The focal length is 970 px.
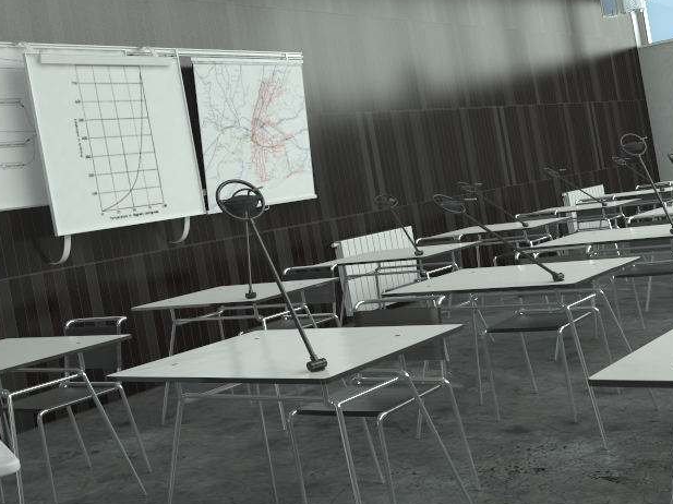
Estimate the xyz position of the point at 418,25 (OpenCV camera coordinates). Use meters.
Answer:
(0.80, -2.21, 9.33)

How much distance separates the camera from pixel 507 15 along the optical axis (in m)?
10.8

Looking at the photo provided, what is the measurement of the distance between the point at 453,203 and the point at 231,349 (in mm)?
1203

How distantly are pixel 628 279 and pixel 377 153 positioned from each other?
2.42m

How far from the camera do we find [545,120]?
11.2m

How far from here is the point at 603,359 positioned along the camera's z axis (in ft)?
17.3

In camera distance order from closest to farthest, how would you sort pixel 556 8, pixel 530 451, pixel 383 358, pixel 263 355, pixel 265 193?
pixel 383 358 < pixel 263 355 < pixel 530 451 < pixel 265 193 < pixel 556 8

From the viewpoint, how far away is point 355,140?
8333 mm

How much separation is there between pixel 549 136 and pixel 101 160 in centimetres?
667

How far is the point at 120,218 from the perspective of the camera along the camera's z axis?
6.01 m

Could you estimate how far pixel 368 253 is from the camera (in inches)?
262

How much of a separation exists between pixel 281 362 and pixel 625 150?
293 centimetres

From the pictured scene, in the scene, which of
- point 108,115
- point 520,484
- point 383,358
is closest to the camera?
point 383,358

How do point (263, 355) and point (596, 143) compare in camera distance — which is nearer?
point (263, 355)

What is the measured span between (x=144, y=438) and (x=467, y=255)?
5.14 meters

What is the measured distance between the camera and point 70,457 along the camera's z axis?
488 centimetres

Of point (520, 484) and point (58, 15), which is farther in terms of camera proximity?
point (58, 15)

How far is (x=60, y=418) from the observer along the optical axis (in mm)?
5855

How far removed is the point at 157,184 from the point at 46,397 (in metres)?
2.26

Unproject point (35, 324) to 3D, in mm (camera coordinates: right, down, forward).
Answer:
(-1768, 423, 5755)

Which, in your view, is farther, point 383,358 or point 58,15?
point 58,15

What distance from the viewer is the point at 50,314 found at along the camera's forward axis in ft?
19.2

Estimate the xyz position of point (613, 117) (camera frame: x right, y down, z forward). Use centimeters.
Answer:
(372, -181, 1284)
